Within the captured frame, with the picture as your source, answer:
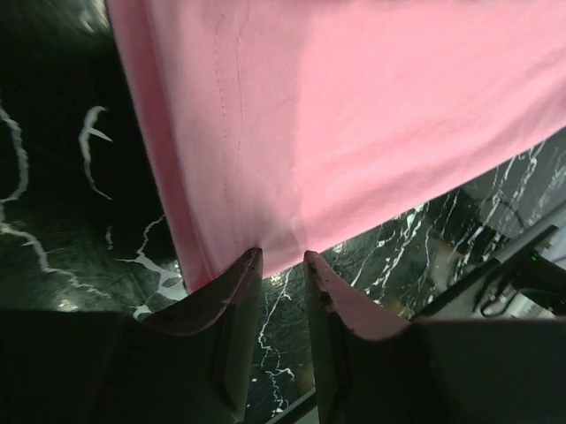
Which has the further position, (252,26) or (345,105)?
(345,105)

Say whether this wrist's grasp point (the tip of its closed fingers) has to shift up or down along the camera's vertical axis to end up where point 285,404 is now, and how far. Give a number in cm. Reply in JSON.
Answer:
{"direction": "down", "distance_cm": 13.3}

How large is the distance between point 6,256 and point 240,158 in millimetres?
73

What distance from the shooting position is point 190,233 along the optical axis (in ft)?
0.409

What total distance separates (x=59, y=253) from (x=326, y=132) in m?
0.100

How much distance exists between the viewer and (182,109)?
0.318 ft

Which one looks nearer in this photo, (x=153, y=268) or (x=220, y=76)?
(x=220, y=76)

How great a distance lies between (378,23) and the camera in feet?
0.392

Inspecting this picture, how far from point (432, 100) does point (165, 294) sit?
0.147m

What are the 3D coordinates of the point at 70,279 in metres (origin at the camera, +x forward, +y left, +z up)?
(0.108, 0.068, -0.020)

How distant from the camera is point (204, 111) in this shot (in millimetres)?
101

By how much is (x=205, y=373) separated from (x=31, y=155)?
0.232ft

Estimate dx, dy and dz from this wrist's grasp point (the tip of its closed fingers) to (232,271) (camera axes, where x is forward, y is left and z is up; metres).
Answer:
(-0.034, 0.016, 0.000)

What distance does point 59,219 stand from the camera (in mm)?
96

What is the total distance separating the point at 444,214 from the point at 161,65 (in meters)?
0.232

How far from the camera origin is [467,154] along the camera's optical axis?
0.204m

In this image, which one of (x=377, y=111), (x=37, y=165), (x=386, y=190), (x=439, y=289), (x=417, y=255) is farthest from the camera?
(x=439, y=289)

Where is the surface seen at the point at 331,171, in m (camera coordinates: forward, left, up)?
(0.150, -0.020, 0.019)

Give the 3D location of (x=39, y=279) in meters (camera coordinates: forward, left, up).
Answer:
(0.102, 0.073, -0.019)

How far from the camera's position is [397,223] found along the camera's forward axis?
8.68 inches

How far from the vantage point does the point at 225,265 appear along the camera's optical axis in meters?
0.141

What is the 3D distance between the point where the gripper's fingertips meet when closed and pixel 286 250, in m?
0.011

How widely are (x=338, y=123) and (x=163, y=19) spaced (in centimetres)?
7.4

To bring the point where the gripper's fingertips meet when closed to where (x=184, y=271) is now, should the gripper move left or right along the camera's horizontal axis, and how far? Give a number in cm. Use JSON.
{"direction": "left", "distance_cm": 3.7}

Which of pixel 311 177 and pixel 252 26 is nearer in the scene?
pixel 252 26

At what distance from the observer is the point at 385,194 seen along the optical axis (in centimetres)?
17.9

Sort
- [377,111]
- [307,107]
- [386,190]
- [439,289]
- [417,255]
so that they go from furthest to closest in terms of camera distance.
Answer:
[439,289], [417,255], [386,190], [377,111], [307,107]
